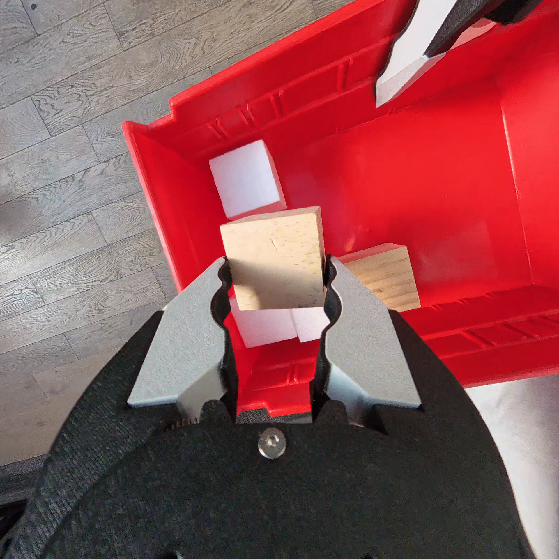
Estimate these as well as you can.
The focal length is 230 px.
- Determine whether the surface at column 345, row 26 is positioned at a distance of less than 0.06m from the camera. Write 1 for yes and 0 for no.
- 0
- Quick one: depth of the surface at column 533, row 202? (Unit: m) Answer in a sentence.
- The range from the camera to the surface at column 533, row 202 is 0.194m.
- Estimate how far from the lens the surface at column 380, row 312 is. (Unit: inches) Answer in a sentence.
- In this image, the depth of the surface at column 380, row 312 is roughly 3.6in.
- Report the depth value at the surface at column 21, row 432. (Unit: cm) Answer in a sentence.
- The distance from the camera to the surface at column 21, row 432 is 138.1cm.
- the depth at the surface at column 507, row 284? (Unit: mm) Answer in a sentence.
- The distance between the lens and the surface at column 507, row 284 is 214mm.
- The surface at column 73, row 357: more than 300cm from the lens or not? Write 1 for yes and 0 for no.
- 0
